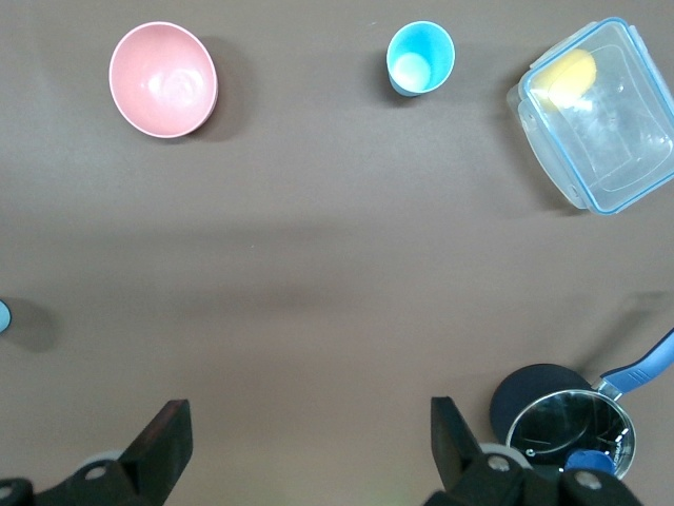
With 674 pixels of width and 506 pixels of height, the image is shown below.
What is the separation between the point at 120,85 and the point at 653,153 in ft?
2.20

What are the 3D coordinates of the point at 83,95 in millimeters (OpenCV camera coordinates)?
(-355, -221, 559)

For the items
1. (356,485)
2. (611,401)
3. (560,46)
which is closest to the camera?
(560,46)

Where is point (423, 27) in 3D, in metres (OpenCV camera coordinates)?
(0.099, -0.266, 0.475)

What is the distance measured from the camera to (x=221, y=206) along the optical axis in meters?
0.58

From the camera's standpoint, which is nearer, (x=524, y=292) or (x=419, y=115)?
(x=419, y=115)

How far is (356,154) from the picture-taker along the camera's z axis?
0.56 meters

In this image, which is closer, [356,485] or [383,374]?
[383,374]

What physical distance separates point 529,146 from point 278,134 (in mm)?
341

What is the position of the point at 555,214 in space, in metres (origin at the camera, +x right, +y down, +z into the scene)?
(0.301, -0.056, 0.565)

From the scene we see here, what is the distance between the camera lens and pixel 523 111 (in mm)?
492

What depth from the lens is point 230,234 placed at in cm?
58.9

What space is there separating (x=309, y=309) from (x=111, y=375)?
1.108 feet

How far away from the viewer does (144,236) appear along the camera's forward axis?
595 millimetres

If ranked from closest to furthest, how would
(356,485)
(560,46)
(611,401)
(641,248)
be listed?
(560,46) → (611,401) → (641,248) → (356,485)

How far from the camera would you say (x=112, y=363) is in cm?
63.7

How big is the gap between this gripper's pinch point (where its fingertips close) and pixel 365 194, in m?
0.43

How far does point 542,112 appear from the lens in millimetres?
478

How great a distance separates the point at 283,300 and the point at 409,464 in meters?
0.34

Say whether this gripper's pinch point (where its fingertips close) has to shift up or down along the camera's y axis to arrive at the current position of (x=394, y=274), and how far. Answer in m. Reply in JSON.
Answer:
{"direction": "up", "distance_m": 0.031}

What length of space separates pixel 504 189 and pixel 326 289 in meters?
0.29

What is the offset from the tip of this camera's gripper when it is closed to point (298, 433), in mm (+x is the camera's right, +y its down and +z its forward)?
(-55, 226, 484)

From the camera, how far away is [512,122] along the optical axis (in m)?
0.54

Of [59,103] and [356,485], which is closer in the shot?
[59,103]

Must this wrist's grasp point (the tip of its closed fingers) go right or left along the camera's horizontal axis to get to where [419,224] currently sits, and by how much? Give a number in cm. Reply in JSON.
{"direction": "right", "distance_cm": 12.4}

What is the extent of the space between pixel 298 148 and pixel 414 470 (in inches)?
21.04

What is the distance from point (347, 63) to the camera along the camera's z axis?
0.54 meters
